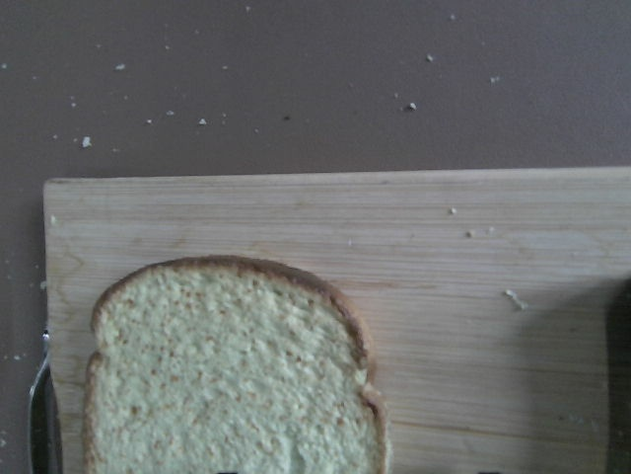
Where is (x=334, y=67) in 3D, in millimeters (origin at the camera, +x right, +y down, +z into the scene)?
(7, -65, 178)

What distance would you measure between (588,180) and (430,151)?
52 mm

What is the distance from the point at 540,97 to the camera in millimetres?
160

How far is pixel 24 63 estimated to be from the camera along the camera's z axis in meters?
0.21

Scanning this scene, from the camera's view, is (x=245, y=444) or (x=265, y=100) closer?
(x=245, y=444)

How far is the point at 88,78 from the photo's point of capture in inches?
8.08

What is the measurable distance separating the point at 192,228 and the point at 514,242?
0.379 feet

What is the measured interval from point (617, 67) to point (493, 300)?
0.295ft

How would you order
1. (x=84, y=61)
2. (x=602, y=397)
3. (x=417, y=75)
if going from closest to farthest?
(x=602, y=397) < (x=417, y=75) < (x=84, y=61)

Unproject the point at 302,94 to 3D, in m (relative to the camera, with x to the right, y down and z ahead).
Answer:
(-0.006, -0.056, 0.181)

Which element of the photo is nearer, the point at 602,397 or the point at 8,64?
the point at 602,397

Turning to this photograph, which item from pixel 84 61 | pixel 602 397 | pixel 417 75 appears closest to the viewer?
pixel 602 397

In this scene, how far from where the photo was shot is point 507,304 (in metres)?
0.15

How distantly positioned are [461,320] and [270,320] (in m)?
0.06

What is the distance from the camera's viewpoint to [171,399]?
16.1 centimetres

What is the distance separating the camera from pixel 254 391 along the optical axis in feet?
0.50

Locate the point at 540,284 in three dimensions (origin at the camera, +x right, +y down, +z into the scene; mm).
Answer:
(72, 16, 147)

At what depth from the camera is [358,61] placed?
0.17 metres

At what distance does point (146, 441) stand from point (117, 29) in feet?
0.56

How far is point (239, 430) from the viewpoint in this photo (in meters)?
0.15

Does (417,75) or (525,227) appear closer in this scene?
(525,227)

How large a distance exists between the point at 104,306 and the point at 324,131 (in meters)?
0.11

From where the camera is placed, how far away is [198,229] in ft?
0.58
